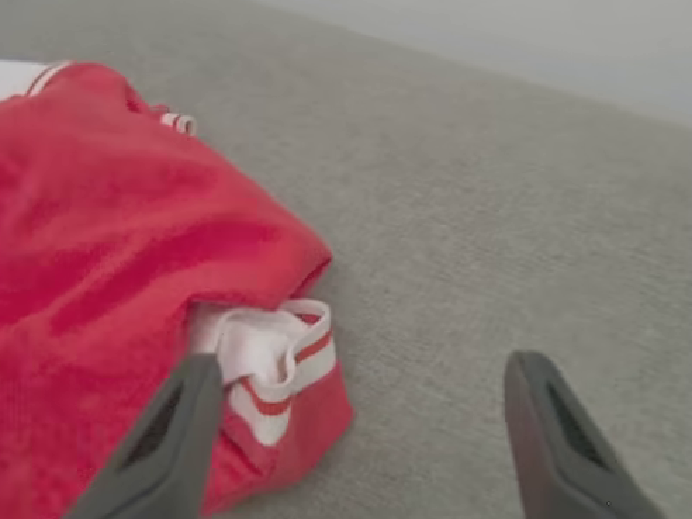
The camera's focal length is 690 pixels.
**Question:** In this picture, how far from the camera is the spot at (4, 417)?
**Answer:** Roughly 17.4 cm.

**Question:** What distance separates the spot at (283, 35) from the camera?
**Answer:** Roughly 41.1 cm.

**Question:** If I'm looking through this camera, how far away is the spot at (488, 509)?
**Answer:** Roughly 21.0 cm.

